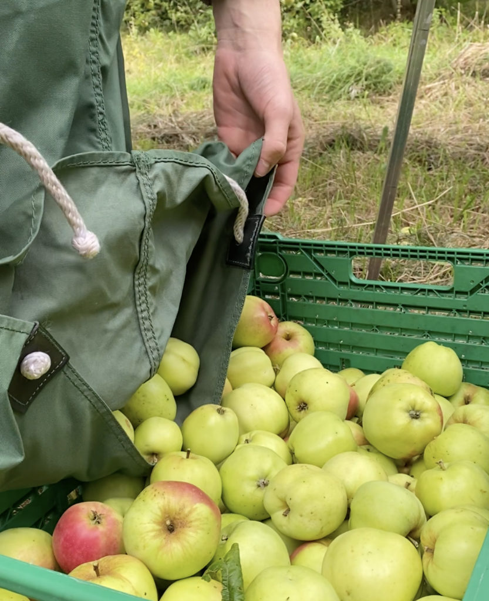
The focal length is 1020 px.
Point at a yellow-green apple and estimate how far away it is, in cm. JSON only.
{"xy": [172, 529], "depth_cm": 83.3}
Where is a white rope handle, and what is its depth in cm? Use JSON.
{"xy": [240, 210], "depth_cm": 97.8}
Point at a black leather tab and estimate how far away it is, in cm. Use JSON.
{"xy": [32, 387], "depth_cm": 75.8}
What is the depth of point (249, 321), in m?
1.168
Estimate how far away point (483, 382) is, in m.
1.148
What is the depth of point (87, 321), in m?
0.829
